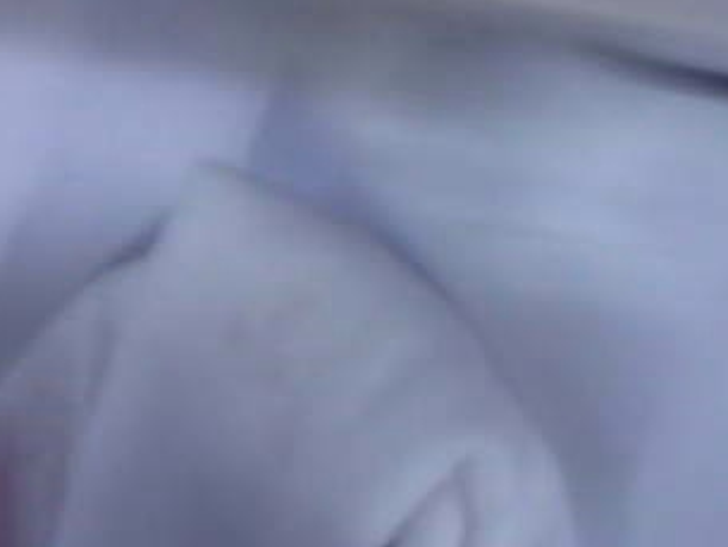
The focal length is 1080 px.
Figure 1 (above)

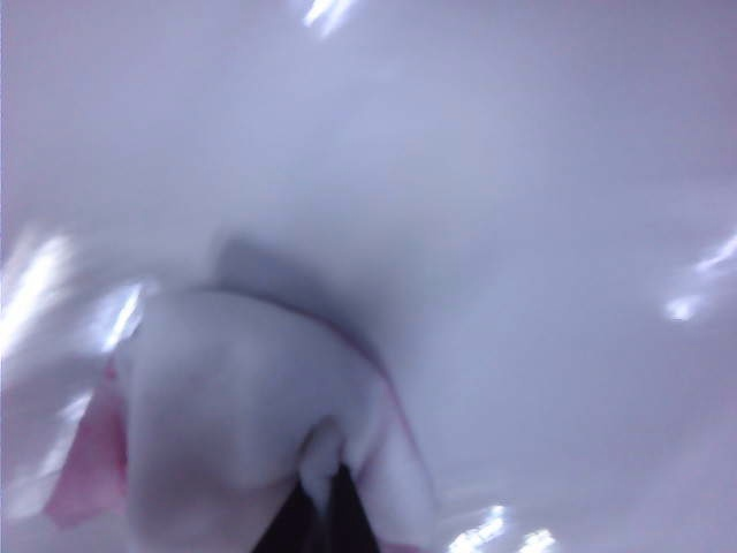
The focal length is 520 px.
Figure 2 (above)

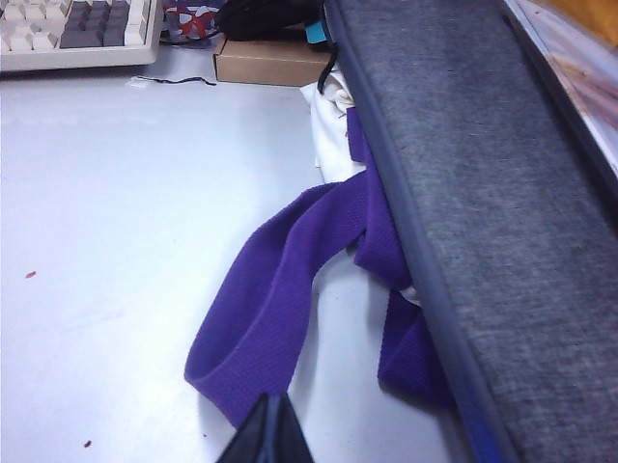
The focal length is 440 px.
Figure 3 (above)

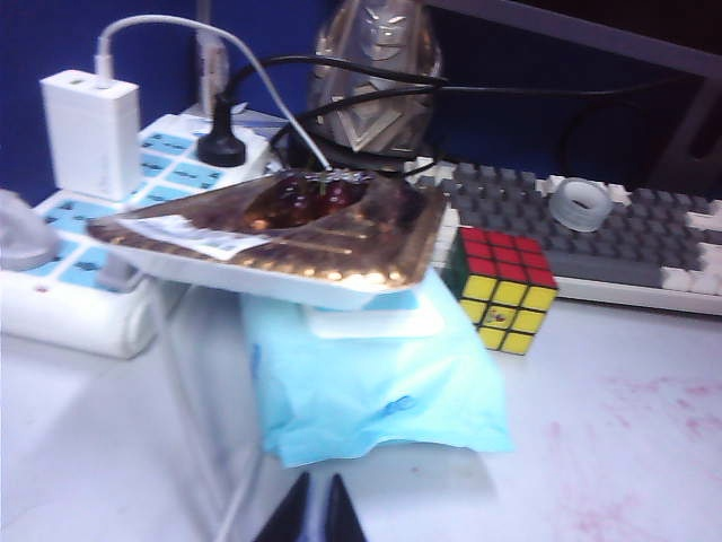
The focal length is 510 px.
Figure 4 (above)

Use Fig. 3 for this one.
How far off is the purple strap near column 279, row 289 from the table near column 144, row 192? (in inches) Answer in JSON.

{"result_in": 6.4}

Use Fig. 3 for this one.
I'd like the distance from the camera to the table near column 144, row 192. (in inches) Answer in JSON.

{"result_in": 12.8}

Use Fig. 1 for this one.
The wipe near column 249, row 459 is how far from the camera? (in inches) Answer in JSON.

{"result_in": 4.0}

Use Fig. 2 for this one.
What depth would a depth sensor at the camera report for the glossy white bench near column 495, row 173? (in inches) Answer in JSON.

{"result_in": 3.8}

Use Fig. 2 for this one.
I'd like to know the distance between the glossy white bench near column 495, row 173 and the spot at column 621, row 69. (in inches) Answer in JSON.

{"result_in": 1.1}

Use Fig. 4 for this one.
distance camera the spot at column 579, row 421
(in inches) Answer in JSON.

{"result_in": 11.9}

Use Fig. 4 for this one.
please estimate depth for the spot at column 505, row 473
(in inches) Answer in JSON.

{"result_in": 10.3}

